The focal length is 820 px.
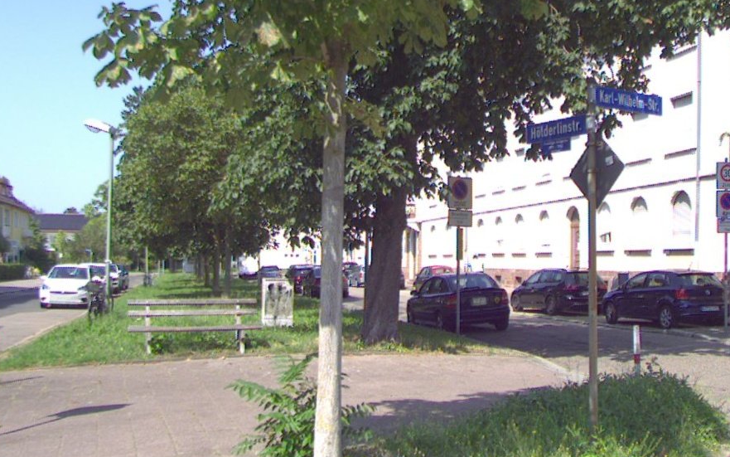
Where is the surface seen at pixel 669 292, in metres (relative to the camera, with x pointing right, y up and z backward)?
(7.47, -1.51, -20.01)

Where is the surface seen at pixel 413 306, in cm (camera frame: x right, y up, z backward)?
(129, -201, -2197)

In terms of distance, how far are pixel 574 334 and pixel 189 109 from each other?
11460mm

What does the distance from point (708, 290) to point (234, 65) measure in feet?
57.8

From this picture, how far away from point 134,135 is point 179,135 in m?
1.15

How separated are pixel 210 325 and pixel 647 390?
701 cm

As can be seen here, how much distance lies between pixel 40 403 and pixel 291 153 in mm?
4906

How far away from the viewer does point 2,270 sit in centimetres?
6084

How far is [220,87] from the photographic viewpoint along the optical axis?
17.4 feet

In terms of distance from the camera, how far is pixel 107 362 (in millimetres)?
11641

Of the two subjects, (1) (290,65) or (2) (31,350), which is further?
(2) (31,350)

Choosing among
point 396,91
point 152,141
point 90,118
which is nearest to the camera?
point 396,91

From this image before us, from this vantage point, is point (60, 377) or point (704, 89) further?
point (704, 89)

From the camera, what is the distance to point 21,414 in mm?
8288

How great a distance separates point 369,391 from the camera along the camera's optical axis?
924cm

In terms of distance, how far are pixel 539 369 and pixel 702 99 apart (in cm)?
1795

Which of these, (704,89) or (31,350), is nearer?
(31,350)

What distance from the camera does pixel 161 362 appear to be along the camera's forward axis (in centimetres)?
1155

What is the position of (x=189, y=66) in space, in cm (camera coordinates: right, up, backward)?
(-112, 99, -532)

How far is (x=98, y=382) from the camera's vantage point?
386 inches

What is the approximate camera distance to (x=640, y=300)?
2088 centimetres

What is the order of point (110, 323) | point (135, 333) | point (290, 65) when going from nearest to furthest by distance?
point (290, 65) → point (135, 333) → point (110, 323)

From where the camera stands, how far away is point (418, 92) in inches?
506
